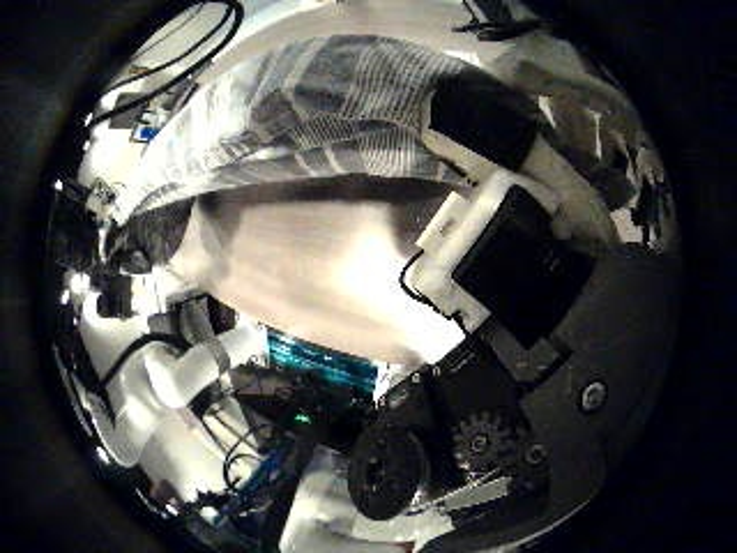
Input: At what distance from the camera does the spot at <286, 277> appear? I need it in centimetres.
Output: Seen from the camera, the spot at <286, 277> lies at a depth of 28.9 cm.
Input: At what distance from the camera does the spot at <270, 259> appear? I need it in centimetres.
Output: Seen from the camera, the spot at <270, 259> lies at a depth of 29.4 cm.
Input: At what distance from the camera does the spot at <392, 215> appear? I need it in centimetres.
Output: Seen from the camera, the spot at <392, 215> lies at a depth of 22.8 cm.
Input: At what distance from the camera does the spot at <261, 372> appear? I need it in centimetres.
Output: Seen from the camera, the spot at <261, 372> lies at a depth of 47.2 cm.
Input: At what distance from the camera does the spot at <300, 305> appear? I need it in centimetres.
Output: Seen from the camera, the spot at <300, 305> lies at a depth of 29.0 cm.
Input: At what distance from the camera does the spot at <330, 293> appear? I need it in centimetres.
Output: Seen from the camera, the spot at <330, 293> lies at a depth of 27.0 cm.
